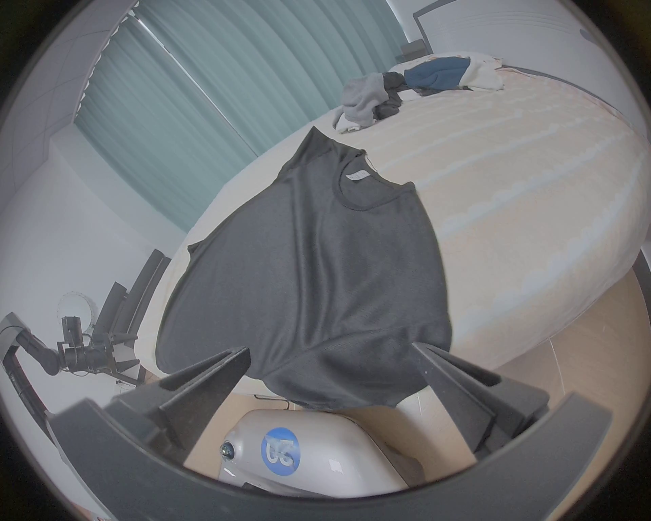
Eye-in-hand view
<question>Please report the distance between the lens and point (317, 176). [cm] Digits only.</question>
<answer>32.2</answer>
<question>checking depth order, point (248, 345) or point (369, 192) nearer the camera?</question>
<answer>point (248, 345)</answer>
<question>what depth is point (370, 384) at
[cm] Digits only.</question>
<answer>11.2</answer>
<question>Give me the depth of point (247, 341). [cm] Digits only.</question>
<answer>18.0</answer>
